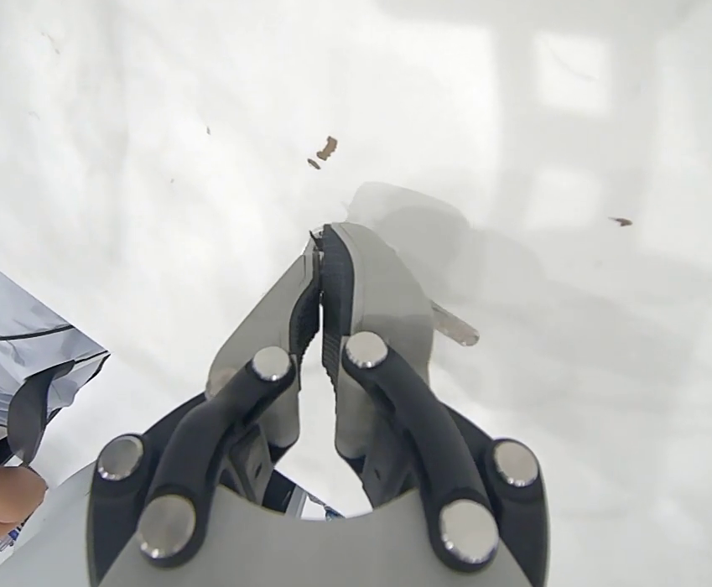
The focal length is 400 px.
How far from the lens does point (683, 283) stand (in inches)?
3.85

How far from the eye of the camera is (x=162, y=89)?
123mm

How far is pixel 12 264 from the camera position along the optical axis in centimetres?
25.4

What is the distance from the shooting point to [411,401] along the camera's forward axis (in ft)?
0.25

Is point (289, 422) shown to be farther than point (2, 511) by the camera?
No

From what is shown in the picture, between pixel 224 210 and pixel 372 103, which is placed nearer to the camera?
pixel 372 103

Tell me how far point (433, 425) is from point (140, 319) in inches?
7.91

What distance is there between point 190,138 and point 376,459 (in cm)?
11.6

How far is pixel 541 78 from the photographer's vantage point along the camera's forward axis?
0.08 m

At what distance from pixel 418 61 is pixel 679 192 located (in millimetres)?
66

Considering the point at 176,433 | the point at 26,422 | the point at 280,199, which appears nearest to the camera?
the point at 176,433

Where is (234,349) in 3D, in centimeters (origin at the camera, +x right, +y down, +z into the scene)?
(-2.9, 1.3, 9.1)

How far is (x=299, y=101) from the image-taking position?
10.8 cm

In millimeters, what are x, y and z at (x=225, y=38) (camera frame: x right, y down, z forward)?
(-38, -73, 105)

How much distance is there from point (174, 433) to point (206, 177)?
0.317 ft

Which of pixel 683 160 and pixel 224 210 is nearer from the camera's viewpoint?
pixel 683 160

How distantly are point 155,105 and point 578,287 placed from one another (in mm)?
145

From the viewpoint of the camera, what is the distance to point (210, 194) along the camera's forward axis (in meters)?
0.14

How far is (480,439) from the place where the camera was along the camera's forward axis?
78 millimetres

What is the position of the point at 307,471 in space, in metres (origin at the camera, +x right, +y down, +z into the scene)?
(-0.030, 0.103, 0.239)

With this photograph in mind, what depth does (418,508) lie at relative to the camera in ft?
0.21

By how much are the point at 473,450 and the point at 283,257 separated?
96mm

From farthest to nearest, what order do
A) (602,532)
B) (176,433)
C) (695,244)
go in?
(602,532), (695,244), (176,433)
